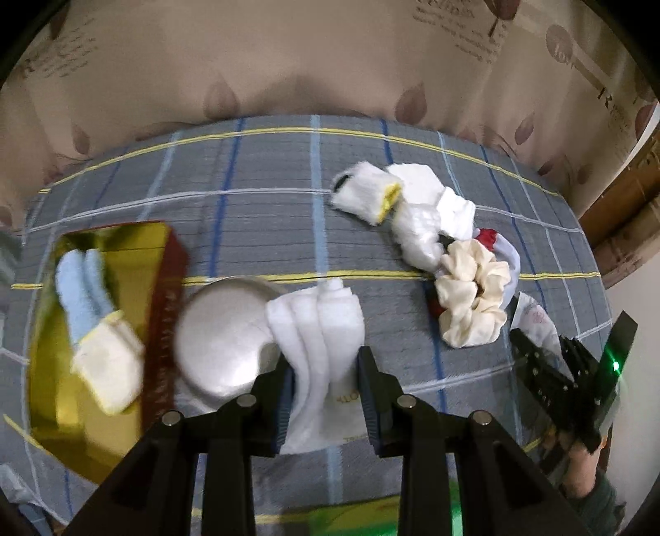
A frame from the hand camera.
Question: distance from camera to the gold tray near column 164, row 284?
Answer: Close to 6.9in.

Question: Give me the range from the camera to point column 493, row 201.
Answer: I'd say 12.6in.

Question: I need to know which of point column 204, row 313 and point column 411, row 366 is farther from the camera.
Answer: I think point column 411, row 366.

